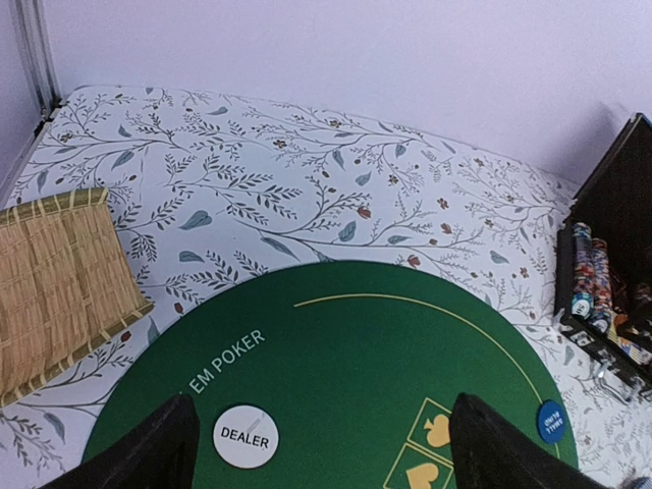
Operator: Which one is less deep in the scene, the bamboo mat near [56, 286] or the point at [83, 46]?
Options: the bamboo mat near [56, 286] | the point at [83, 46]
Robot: the bamboo mat near [56, 286]
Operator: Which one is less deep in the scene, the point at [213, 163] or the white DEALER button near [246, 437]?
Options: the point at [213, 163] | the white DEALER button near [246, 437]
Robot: the white DEALER button near [246, 437]
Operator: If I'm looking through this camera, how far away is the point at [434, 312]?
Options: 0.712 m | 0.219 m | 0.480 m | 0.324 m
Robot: 0.324 m
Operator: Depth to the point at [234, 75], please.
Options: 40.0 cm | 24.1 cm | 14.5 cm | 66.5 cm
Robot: 40.0 cm
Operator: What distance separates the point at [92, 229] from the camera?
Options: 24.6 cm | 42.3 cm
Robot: 24.6 cm
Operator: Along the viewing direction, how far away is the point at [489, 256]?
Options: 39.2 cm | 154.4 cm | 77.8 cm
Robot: 39.2 cm
